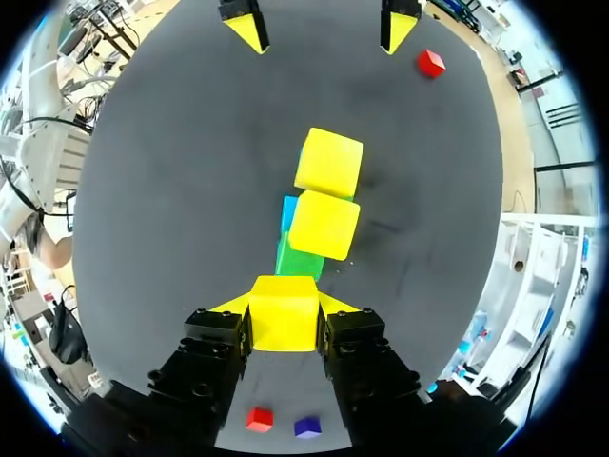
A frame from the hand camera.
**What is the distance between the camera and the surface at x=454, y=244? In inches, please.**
The surface at x=454, y=244 has a depth from the camera of 7.7 inches.

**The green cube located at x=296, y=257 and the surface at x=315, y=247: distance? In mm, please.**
The green cube located at x=296, y=257 and the surface at x=315, y=247 are 33 millimeters apart.

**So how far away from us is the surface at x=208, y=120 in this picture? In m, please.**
The distance between the lens and the surface at x=208, y=120 is 0.178 meters.

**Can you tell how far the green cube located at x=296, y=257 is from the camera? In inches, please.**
The estimated depth of the green cube located at x=296, y=257 from the camera is 5.1 inches.

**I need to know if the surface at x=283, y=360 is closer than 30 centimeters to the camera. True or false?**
true

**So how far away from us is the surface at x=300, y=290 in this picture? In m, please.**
The depth of the surface at x=300, y=290 is 0.091 meters.

